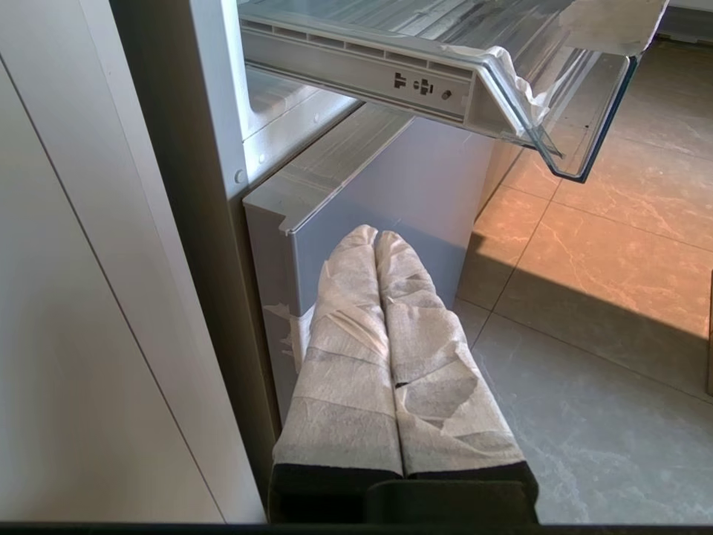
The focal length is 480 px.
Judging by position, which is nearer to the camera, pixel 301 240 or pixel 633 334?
pixel 301 240

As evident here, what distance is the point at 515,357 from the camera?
4.105 feet

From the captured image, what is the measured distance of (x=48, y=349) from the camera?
0.300m

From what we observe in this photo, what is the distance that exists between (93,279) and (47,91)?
0.122 metres

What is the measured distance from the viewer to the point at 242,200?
1.234 ft

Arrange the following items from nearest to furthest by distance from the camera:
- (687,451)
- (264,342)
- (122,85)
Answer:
(122,85) < (264,342) < (687,451)

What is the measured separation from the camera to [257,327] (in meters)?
0.479

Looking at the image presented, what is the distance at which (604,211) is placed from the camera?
1.686 meters

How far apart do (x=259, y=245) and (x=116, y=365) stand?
0.145m

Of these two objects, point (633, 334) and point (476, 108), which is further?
point (633, 334)

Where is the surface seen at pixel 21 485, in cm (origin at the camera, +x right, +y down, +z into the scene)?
(-23.5, 15.3, 32.2)

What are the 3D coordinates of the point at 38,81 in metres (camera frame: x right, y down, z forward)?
(-0.161, -0.094, 0.236)

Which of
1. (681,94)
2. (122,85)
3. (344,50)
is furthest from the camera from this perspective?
(681,94)

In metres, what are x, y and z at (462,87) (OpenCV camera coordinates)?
(0.065, -0.113, 0.310)

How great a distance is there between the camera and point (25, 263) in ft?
0.867

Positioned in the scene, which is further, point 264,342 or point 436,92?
point 264,342

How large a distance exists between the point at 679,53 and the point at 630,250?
174.5cm

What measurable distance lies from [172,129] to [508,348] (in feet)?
3.631

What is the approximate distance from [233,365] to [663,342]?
1214 millimetres

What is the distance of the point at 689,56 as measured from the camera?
103.23 inches

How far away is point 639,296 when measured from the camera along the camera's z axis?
1413 mm

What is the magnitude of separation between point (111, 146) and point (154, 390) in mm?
226

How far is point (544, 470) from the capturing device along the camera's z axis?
3.423ft
